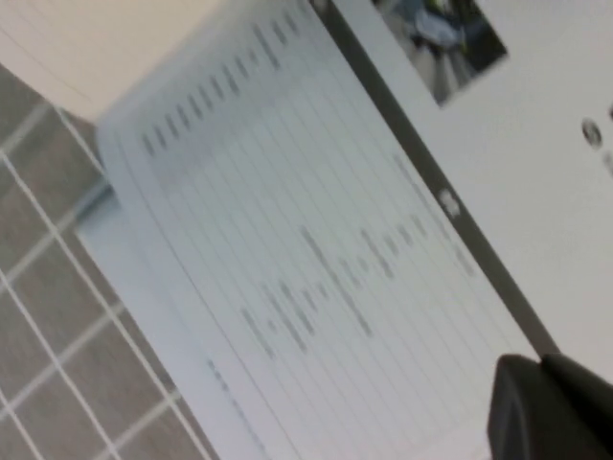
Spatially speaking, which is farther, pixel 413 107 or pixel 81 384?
pixel 81 384

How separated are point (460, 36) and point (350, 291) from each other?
106mm

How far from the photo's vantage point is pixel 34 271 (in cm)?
28.8

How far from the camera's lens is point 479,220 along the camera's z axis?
218 millimetres

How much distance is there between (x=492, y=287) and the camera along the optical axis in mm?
219

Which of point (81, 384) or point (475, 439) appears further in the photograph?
point (81, 384)

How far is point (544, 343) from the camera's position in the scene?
215 mm

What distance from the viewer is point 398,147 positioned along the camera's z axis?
22.6 centimetres

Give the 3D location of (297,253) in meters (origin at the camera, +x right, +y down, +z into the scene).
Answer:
(-0.003, 0.004, 0.240)

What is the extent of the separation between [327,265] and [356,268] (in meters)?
0.012

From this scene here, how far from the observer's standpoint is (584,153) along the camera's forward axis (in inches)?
8.23

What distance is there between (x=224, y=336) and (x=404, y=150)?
108 mm

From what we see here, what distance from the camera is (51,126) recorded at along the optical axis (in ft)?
0.921

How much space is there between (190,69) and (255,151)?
1.85 inches

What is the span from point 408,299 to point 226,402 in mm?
92

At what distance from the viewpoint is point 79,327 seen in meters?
0.283

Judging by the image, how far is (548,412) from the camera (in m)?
0.093

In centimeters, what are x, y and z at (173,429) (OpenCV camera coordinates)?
(-6.1, 8.7, 27.3)

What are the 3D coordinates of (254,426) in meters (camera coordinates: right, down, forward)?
(-0.021, 0.079, 0.249)

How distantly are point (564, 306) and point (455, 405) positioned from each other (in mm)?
55
